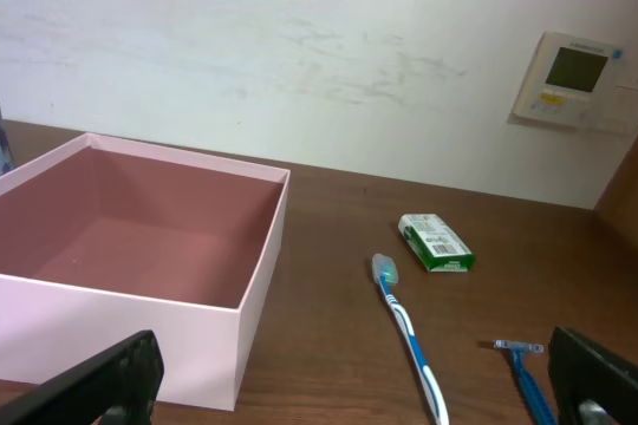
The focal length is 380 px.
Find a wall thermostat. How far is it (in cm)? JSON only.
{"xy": [567, 87], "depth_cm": 58.8}
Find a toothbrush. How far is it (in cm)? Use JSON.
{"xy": [384, 266], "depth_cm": 39.9}
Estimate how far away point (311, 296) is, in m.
0.357
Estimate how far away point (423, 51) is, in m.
0.552
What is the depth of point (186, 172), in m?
0.371
